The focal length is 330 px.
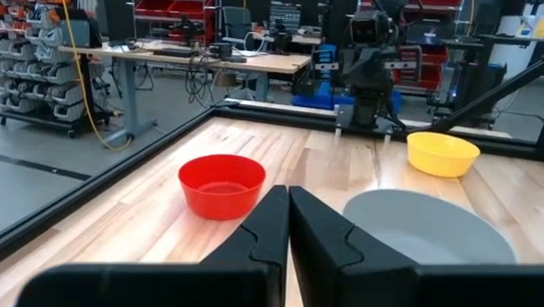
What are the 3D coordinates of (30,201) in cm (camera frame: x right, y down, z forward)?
(-141.7, 28.0, 183.6)

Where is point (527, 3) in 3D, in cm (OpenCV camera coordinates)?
(236.7, -139.1, 305.0)

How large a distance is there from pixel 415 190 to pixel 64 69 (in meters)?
2.867

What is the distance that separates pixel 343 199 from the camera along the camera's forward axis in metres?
0.482

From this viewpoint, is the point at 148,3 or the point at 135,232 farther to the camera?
the point at 148,3

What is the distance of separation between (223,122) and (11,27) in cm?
299.6

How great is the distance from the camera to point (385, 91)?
0.699 m

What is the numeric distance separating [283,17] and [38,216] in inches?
140.93

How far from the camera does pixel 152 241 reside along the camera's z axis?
14.54 inches

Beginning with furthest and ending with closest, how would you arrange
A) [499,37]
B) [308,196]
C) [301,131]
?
1. [499,37]
2. [301,131]
3. [308,196]

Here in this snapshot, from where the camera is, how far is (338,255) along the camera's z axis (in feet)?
0.208

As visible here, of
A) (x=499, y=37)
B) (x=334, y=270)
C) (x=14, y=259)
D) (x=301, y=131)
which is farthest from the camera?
(x=499, y=37)

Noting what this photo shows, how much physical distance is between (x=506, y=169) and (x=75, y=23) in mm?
2602

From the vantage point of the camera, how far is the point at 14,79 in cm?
275.0

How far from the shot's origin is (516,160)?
663 mm

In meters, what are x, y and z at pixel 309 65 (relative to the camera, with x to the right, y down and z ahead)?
(0.274, -0.655, 2.420)

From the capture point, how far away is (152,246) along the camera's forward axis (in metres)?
0.362

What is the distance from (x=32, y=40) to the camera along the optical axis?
244.4cm

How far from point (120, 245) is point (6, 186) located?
220.3 centimetres

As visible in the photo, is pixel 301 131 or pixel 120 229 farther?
pixel 301 131

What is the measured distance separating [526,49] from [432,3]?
100.3 cm

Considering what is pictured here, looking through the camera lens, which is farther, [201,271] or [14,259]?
[14,259]

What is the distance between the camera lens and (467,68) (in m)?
3.290
